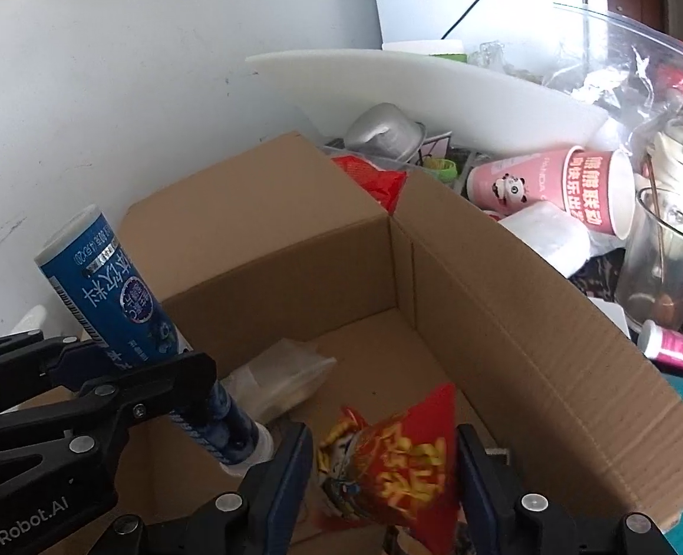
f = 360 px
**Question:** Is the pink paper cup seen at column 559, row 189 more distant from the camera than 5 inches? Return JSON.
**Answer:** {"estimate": true}

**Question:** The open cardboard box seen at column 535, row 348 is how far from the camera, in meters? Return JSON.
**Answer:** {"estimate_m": 0.130}

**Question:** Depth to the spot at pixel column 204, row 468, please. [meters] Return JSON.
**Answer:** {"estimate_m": 0.209}

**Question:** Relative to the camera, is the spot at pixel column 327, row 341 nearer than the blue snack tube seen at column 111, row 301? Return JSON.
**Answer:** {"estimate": false}

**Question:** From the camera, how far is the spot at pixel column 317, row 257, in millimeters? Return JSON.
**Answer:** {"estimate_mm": 235}

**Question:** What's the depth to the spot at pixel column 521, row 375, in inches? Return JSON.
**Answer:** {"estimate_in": 5.5}

